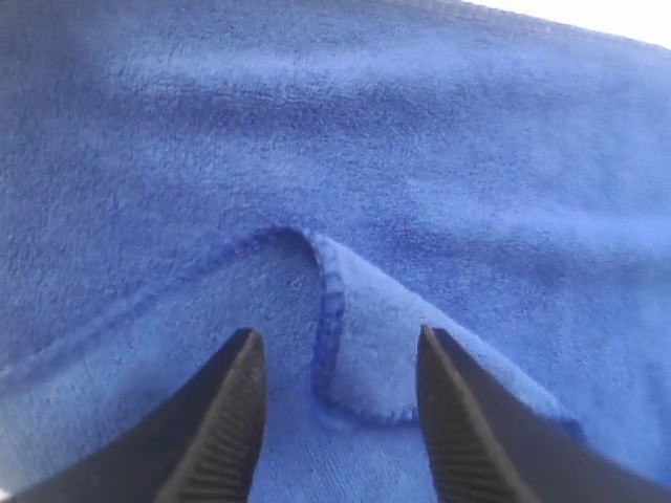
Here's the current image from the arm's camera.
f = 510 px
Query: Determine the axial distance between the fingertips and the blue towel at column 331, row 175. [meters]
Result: 0.051 m
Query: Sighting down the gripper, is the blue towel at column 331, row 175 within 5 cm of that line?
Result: Yes
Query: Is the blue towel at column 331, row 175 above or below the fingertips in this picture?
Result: Above
